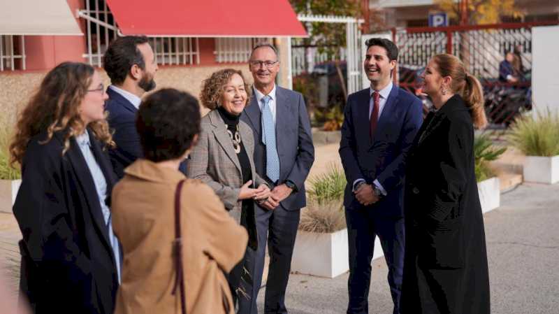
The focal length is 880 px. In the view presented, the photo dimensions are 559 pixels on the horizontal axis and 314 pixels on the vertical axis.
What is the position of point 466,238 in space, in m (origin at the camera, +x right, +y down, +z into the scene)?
(1.08, 0.47, 5.08)

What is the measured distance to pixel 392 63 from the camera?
5.92 metres

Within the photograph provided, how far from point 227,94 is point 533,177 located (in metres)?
8.12

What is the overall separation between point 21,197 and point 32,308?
50 cm

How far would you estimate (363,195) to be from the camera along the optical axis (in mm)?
5770

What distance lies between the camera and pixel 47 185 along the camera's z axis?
3762mm

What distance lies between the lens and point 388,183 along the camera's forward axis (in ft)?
18.8

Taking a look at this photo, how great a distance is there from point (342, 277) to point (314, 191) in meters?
1.46

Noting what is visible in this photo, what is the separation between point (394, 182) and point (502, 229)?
3.95 meters

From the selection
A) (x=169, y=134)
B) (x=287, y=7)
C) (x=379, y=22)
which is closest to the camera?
(x=169, y=134)

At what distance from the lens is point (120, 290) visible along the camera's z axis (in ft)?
10.9

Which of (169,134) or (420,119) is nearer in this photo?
(169,134)

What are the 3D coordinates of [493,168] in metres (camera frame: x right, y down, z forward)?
(2.76, 0.15, 11.41)

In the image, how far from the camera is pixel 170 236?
3.15 m

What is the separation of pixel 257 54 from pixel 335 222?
2338mm

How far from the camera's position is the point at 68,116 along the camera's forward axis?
3.84 metres

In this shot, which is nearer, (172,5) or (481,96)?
(481,96)

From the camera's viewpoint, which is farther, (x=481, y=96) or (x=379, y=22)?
(x=379, y=22)

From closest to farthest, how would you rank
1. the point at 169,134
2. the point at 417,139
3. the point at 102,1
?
the point at 169,134
the point at 417,139
the point at 102,1

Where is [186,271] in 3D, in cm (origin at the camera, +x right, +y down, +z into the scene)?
(-34, 42, 320)

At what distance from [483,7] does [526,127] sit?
1863 cm

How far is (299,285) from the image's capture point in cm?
720

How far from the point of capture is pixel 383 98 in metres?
5.95
